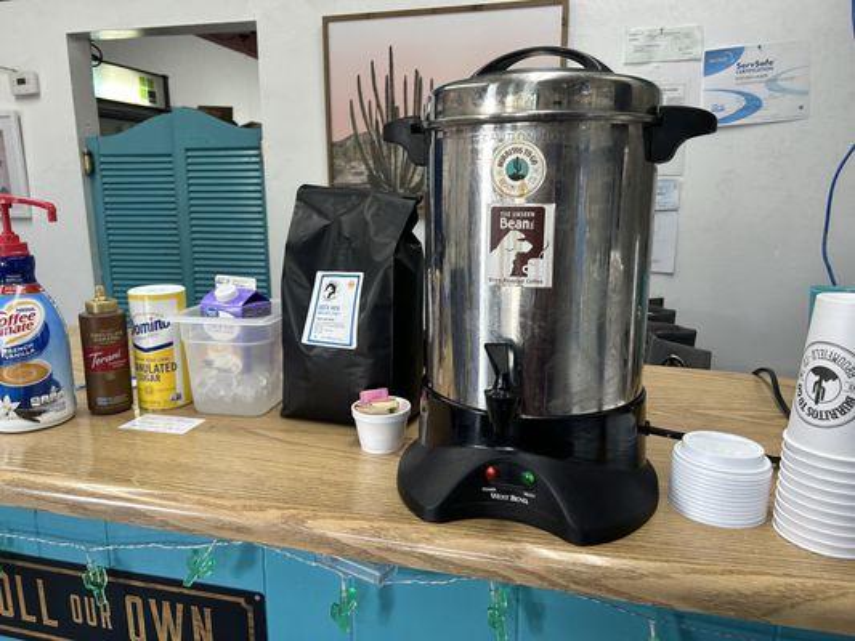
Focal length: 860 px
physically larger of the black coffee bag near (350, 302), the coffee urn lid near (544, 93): black coffee bag
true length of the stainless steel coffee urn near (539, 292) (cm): 49.1
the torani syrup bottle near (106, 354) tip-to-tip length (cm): 16.9
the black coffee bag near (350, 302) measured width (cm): 17.7
